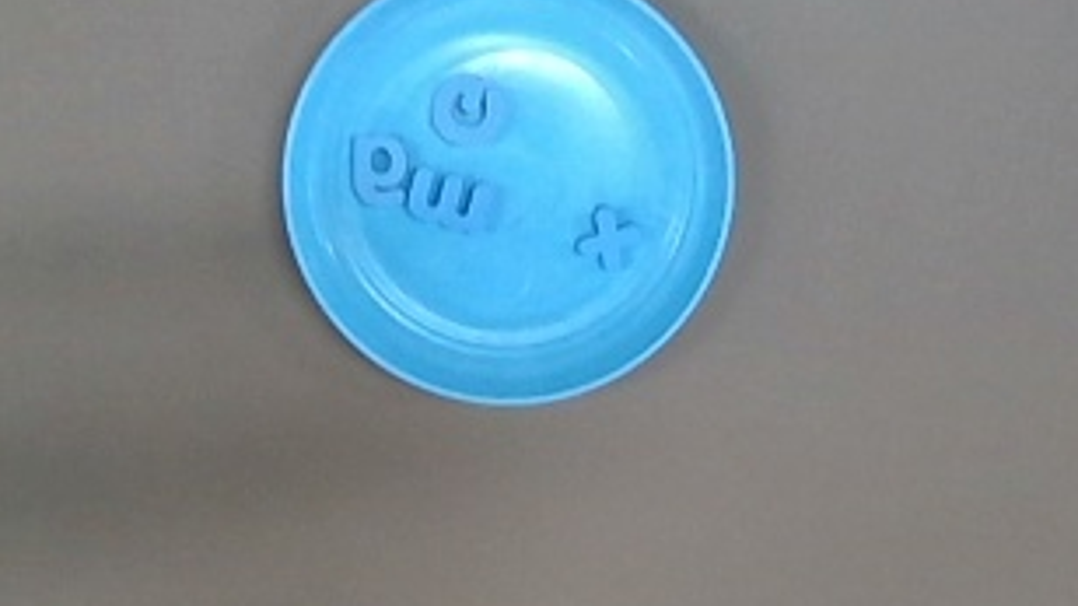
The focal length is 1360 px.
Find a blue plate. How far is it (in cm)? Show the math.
Position in the image: (509, 138)
Opposite edges: (285, 182), (733, 182)
Span in pixels = 733 - 285 = 448 px
Real span ≈ 19.7 cm
Distance from the camera = focal length · real span / span in pixels = 1360 · 19.7 / 448 = 59.8 cm
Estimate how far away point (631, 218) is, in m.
0.617
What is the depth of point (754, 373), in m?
0.645
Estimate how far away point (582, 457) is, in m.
0.649
